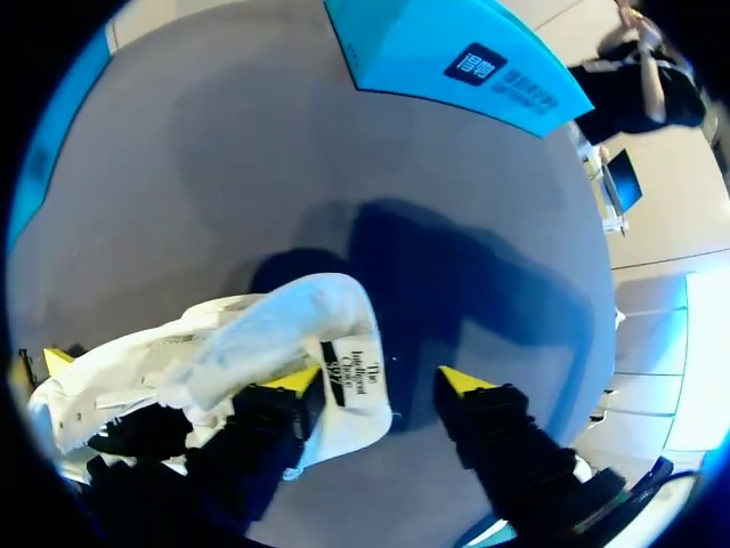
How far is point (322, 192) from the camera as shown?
0.526 ft

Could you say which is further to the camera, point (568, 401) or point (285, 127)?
point (568, 401)

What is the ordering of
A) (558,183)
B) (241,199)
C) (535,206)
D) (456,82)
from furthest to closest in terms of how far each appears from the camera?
(558,183)
(535,206)
(456,82)
(241,199)

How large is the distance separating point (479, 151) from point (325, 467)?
346mm

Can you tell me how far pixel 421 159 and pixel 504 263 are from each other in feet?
0.44

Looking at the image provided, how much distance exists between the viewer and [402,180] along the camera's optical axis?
187 millimetres

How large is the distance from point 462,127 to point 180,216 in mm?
291

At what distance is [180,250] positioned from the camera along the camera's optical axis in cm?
11.8

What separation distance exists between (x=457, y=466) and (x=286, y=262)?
252mm

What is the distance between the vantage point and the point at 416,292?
182 mm

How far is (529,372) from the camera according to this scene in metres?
0.23

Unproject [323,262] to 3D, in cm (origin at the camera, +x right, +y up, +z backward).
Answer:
(-3.9, 1.2, -15.7)

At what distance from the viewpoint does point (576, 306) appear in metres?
0.30

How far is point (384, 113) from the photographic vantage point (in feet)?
0.62

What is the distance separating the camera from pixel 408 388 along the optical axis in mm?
172

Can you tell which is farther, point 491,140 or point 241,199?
point 491,140

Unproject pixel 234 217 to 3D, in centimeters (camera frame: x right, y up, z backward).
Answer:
(-9.8, 4.2, -13.5)

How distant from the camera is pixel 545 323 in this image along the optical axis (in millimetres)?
254

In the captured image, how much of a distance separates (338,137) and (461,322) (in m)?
0.19

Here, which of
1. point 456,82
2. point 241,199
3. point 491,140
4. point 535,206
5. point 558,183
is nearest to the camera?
point 241,199

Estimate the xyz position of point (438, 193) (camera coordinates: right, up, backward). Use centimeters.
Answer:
(5.1, 7.8, -20.1)

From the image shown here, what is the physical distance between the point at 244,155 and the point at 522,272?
292 millimetres
